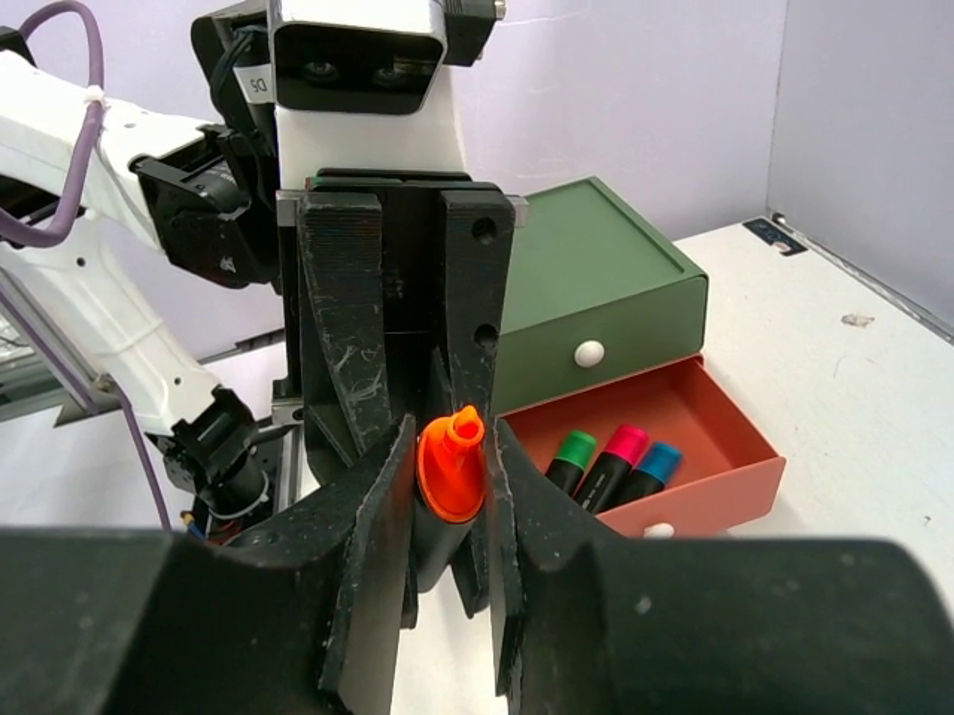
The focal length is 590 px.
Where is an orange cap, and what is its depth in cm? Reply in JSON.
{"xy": [449, 450], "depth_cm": 13.2}
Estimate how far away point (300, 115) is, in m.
0.167
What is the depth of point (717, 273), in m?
0.778
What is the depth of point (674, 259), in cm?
42.1
